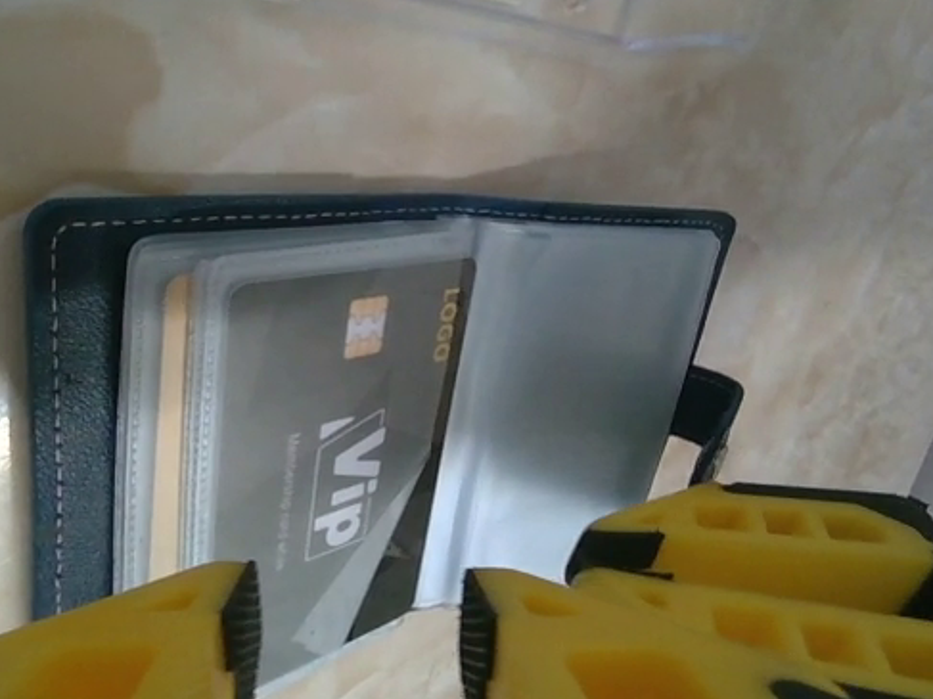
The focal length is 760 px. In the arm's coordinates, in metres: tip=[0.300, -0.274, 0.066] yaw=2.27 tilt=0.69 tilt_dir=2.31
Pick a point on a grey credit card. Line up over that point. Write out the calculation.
Grey credit card: at (336, 382)
Going straight down, the gripper lands at: (204, 456)
Offset right in the image ≈ 0.027 m
Offset up in the image ≈ 0.005 m
Image right, in the arm's axes = (cos(yaw), sin(yaw)) = (cos(2.27), sin(2.27)) = (-0.644, 0.765)
Image up, in the arm's axes = (-sin(yaw), cos(yaw)) = (-0.765, -0.644)
Move = offset right · image right + offset up · image up = 0.027 · (-0.644, 0.765) + 0.005 · (-0.765, -0.644) = (-0.021, 0.017) m
Goal = tip + move = (0.300, -0.274) + (-0.021, 0.017) = (0.279, -0.257) m
Length of the move = √((-0.021)² + 0.017²) = 0.027 m
Lined up before the move (within 0.02 m)? 0.027 ≥ 0.02, so no
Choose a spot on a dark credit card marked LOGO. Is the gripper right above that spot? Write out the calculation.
Dark credit card marked LOGO: at (343, 477)
Going straight down, the gripper lands at: (204, 456)
Offset right in the image ≈ 0.028 m
Offset up in the image ≈ -0.016 m
Image right, in the arm's axes = (cos(yaw), sin(yaw)) = (cos(2.27), sin(2.27)) = (-0.644, 0.765)
Image up, in the arm's axes = (-sin(yaw), cos(yaw)) = (-0.765, -0.644)
Move = offset right · image right + offset up · image up = 0.028 · (-0.644, 0.765) + (-0.016) · (-0.765, -0.644) = (-0.006, 0.032) m
Goal = tip + move = (0.300, -0.274) + (-0.006, 0.032) = (0.294, -0.242) m
Length of the move = √((-0.006)² + 0.032²) = 0.033 m
Lined up (within 0.02 m)? 0.033 ≥ 0.02, so no
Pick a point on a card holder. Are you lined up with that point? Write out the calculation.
Card holder: at (556, 280)
Going straight down, the gripper lands at: (204, 456)
Offset right in the image ≈ 0.080 m
Offset up in the image ≈ 0.013 m
Image right, in the arm's axes = (cos(yaw), sin(yaw)) = (cos(2.27), sin(2.27)) = (-0.644, 0.765)
Image up, in the arm's axes = (-sin(yaw), cos(yaw)) = (-0.765, -0.644)
Move = offset right · image right + offset up · image up = 0.080 · (-0.644, 0.765) + 0.013 · (-0.765, -0.644) = (-0.061, 0.053) m
Goal = tip + move = (0.300, -0.274) + (-0.061, 0.053) = (0.239, -0.221) m
Length of the move = √((-0.061)² + 0.053²) = 0.081 m
Lined up (within 0.02 m)? 0.081 ≥ 0.02, so no
